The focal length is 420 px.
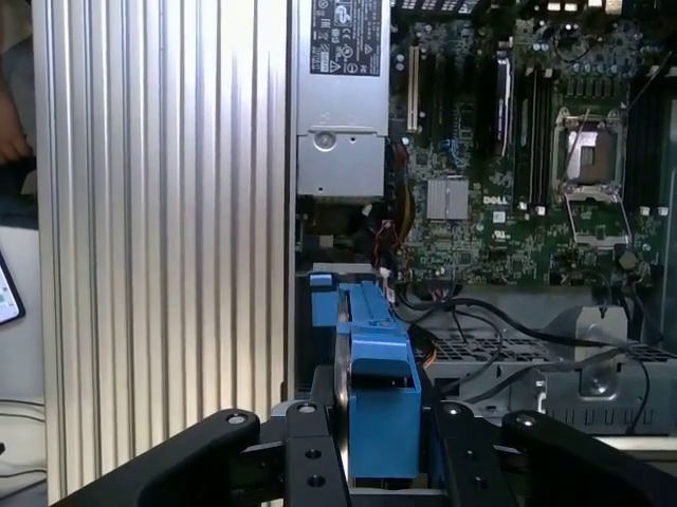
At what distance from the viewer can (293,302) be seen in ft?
1.00

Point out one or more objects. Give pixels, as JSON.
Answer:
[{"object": "loose cables", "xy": [512, 323]}]

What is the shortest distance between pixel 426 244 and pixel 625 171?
233 mm

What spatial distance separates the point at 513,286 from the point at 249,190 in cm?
31.4

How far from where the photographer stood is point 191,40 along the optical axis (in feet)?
1.49

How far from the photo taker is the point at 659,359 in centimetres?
40.3

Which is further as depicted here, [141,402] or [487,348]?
[141,402]

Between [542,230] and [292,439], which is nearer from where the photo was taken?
[292,439]

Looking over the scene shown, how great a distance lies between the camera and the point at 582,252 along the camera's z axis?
1.497 feet

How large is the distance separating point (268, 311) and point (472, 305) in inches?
9.05

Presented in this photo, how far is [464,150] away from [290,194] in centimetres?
23.5

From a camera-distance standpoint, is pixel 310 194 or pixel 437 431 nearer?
pixel 437 431

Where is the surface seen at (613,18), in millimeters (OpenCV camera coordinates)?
(285, -251, 431)

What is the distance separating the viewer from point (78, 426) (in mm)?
479

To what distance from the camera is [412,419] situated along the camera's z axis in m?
0.12

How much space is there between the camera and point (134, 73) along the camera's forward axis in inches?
17.79

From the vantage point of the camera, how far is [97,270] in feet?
1.52

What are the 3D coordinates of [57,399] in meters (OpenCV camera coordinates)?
(-0.324, 0.162, 0.475)
